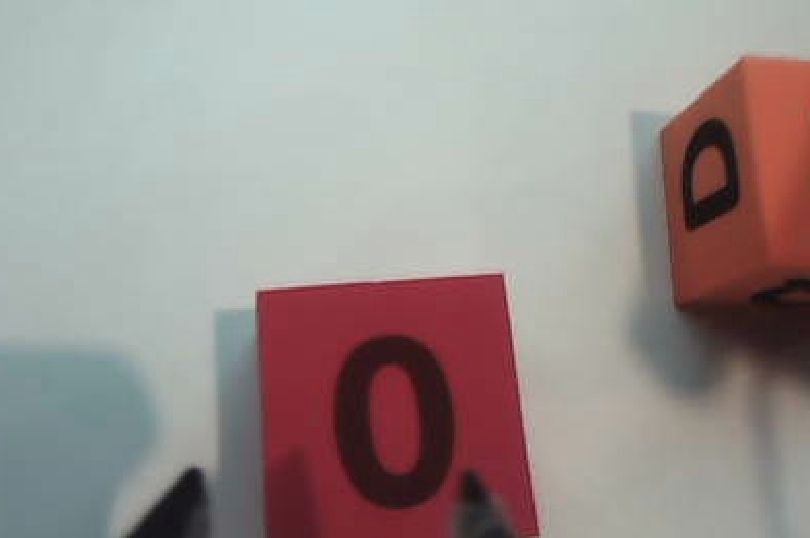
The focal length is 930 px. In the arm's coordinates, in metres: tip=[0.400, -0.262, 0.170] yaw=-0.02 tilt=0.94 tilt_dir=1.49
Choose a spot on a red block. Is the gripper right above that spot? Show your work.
Red block: at (387, 376)
Where the gripper would land: (324, 530)
Offset right in the picture: about 0.010 m
Offset up in the picture: about 0.027 m
Picture right, in the arm's axes = (cos(yaw), sin(yaw)) = (cos(-0.02), sin(-0.02)) = (1.000, -0.020)
Picture up, in the arm's axes = (-sin(yaw), cos(yaw)) = (0.020, 1.000)
Move = offset right * picture right + offset up * picture up = 0.010 * (1.000, -0.020) + 0.027 * (0.020, 1.000) = (0.011, 0.027) m
Target = tip + move = (0.400, -0.262) + (0.011, 0.027) = (0.411, -0.235) m
Length of the move = sqrt(0.011^2 + 0.027^2) = 0.029 m
Lined up (within 0.02 m)? 0.029 >= 0.02, so no
